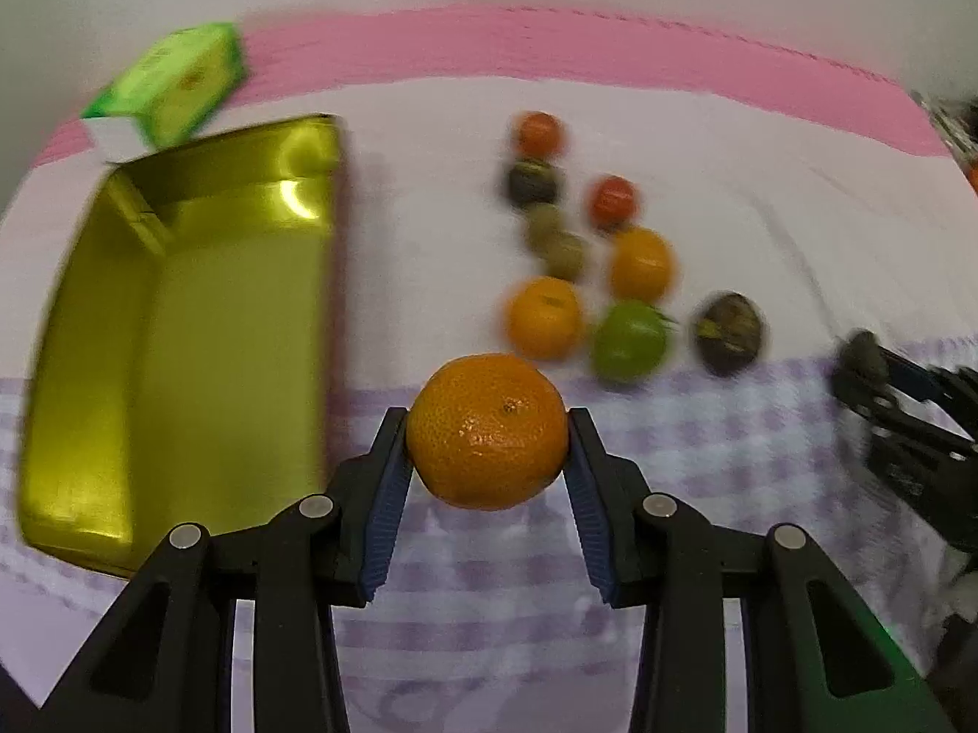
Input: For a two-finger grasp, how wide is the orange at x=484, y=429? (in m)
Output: 0.039 meters
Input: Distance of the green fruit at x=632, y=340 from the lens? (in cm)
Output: Around 18.6 centimeters.
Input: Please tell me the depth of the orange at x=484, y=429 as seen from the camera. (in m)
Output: Its depth is about 0.100 meters.
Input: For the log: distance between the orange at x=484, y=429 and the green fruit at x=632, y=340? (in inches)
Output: I get 4.2 inches.
